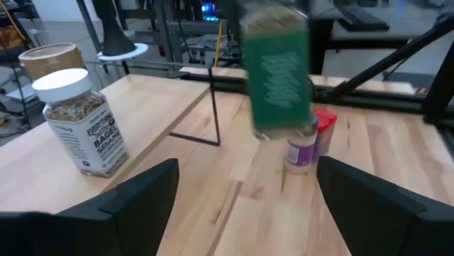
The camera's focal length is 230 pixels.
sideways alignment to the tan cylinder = Left by 8.2 in
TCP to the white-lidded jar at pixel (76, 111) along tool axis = 3.9 in
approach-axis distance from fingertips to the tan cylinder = 6.4 in
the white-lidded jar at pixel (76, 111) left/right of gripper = Left
